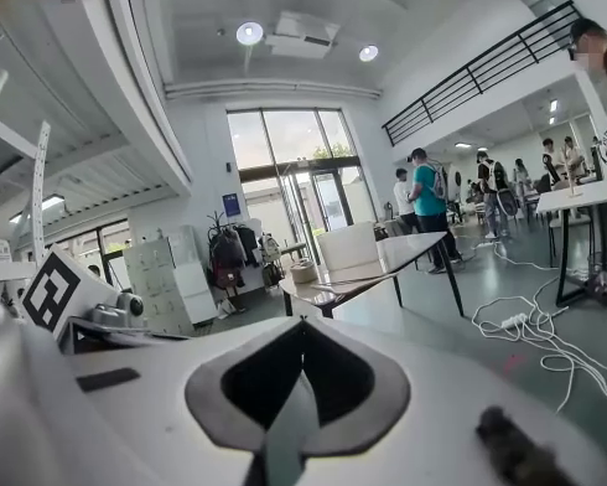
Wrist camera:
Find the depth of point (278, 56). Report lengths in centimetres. 358.2 centimetres.
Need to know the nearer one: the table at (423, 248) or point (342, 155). The table at (423, 248).
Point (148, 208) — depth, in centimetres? 308.2 centimetres.
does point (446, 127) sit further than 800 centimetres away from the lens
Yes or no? No.
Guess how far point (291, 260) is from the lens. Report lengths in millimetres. 4345 millimetres.
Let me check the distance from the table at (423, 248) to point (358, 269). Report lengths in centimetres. 43.4 centimetres.
